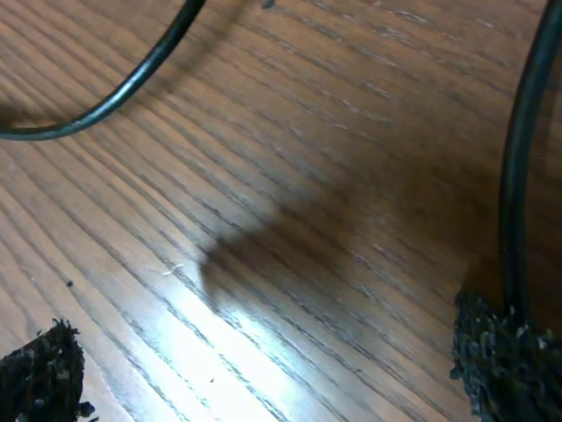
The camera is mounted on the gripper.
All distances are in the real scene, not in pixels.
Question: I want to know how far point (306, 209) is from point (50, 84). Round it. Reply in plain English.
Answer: Point (50, 84) lies at a distance from point (306, 209) of about 0.11 m.

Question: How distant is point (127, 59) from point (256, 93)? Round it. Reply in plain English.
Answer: distance from point (256, 93) to point (127, 59) is roughly 0.05 m

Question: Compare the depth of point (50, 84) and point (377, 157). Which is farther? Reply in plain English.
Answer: In terms of distance to the camera, between point (50, 84) and point (377, 157) the larger belongs to point (50, 84).

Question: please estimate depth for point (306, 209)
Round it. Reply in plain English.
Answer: Point (306, 209) has a depth from the camera of 0.11 m.

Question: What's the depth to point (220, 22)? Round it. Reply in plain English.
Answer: Point (220, 22) appears at a camera distance of 0.11 m.

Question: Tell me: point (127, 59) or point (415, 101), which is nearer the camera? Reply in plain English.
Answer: Between point (127, 59) and point (415, 101), the one more in the foreground is point (415, 101).

